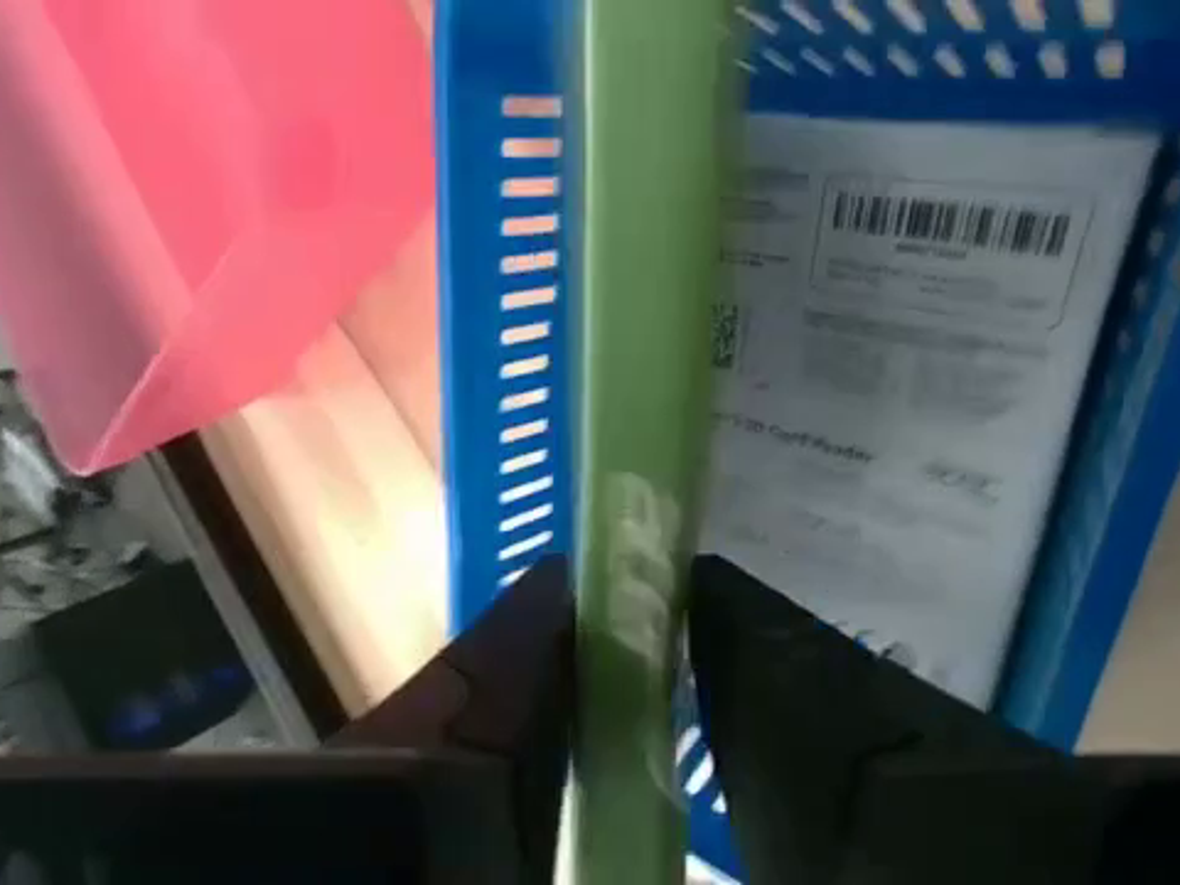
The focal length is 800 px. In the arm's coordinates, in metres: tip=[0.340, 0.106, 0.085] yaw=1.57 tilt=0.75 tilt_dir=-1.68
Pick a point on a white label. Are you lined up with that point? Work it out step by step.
White label: pixel (898, 369)
Going straight down, the gripper lands at: (847, 476)
Gap right in the image ≈ 0.008 m
Gap up in the image ≈ 0.022 m
Image right, in the arm's axes = (cos(yaw), sin(yaw)) = (cos(1.57), sin(1.57)) = (0.001, 1.000)
Image up, in the arm's axes = (-sin(yaw), cos(yaw)) = (-1.000, 0.001)
Move = gap right * image right + gap up * image up = 0.008 * (0.001, 1.000) + 0.022 * (-1.000, 0.001) = (-0.022, 0.008) m
New position = tip + move = (0.340, 0.106) + (-0.022, 0.008) = (0.318, 0.114) m
Distance to move = sqrt((-0.022)^2 + 0.008^2) = 0.023 m
Lined up (within 0.02 m)? 0.023 >= 0.02, so no
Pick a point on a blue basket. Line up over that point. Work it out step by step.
Blue basket: pixel (505, 320)
Going straight down, the gripper lands at: (847, 476)
Gap right in the image ≈ -0.050 m
Gap up in the image ≈ 0.031 m
Image right, in the arm's axes = (cos(yaw), sin(yaw)) = (cos(1.57), sin(1.57)) = (0.001, 1.000)
Image up, in the arm's axes = (-sin(yaw), cos(yaw)) = (-1.000, 0.001)
Move = gap right * image right + gap up * image up = -0.050 * (0.001, 1.000) + 0.031 * (-1.000, 0.001) = (-0.031, -0.050) m
New position = tip + move = (0.340, 0.106) + (-0.031, -0.050) = (0.309, 0.056) m
Distance to move = sqrt((-0.031)^2 + (-0.050)^2) = 0.059 m
Already lined up (within 0.02 m)? 0.059 >= 0.02, so no
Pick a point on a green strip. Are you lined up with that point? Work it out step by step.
Green strip: pixel (635, 369)
Going straight down, the gripper lands at: (847, 476)
Gap right in the image ≈ 0.016 m (measured parallel to the ground, though from here the point appears left of the landing spot)
Gap up in the image ≈ 0.035 m
Image right, in the arm's axes = (cos(yaw), sin(yaw)) = (cos(1.57), sin(1.57)) = (0.001, 1.000)
Image up, in the arm's axes = (-sin(yaw), cos(yaw)) = (-1.000, 0.001)
Move = gap right * image right + gap up * image up = 0.016 * (0.001, 1.000) + 0.035 * (-1.000, 0.001) = (-0.035, 0.016) m
New position = tip + move = (0.340, 0.106) + (-0.035, 0.016) = (0.305, 0.122) m
Distance to move = sqrt((-0.035)^2 + 0.016^2) = 0.038 m
Lined up (within 0.02 m)? 0.038 >= 0.02, so no
